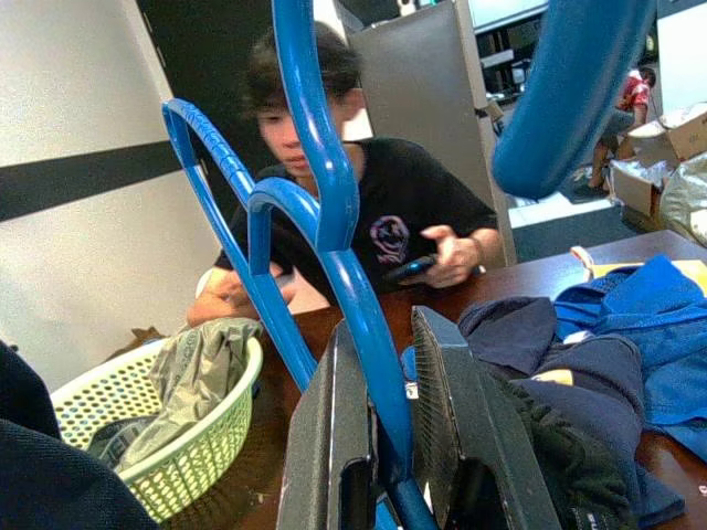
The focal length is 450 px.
Operator: At what distance from the camera does the spot at (318, 478) appear (millimetres)?
Robot: Roughly 64 mm from the viewpoint.
Operator: Which sits further from the lens, the spot at (664, 428) or the spot at (477, 410)?
Robot: The spot at (664, 428) is the farther one.
Operator: From the camera, how far is the spot at (299, 468) (millimetres)?
Robot: That's 67 mm.
Operator: What is the depth value of the spot at (503, 310) (millimetres)?
Robot: The spot at (503, 310) sits about 491 mm away.
Operator: What distance is the spot at (474, 329) from the camera at (millimetres)?
Robot: It's about 505 mm away.
Operator: what depth is the spot at (521, 319) at
I need it in millimetres.
Robot: Approximately 471 mm.
Operator: What's the as-the-crow-flies distance from the spot at (474, 329) to the spot at (664, 428) (millimetres)?
Robot: It's about 198 mm.
